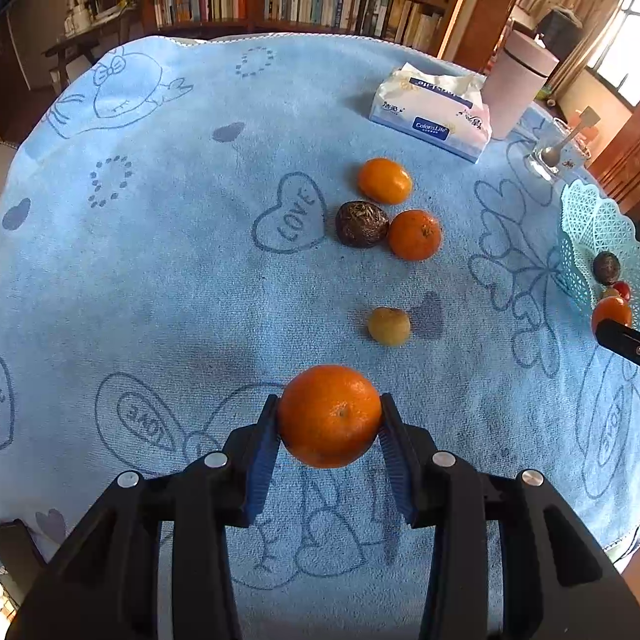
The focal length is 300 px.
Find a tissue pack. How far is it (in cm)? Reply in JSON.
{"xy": [440, 110], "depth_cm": 23.4}
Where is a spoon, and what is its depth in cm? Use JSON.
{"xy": [552, 154], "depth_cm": 26.8}
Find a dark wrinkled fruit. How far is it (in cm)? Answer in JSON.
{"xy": [361, 223], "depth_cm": 20.6}
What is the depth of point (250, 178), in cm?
22.7
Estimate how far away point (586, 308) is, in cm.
19.7
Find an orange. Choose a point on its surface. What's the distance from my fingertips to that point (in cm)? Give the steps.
Where the fingertips would meet: at (329, 404), depth ≈ 13.1 cm
Orange: at (331, 407), depth ≈ 9.8 cm
Ahead = object depth − fingertip depth = 9.8 − 13.1 = -3.3 cm
Right of the fingertips ≈ 0.1 cm
Down from the fingertips ≈ -0.7 cm
Distance = √(ahead² + right² + down²) = √((-3.3)² + 0.1² + (-0.7)²) = 3.4 cm
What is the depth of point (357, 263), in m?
0.218
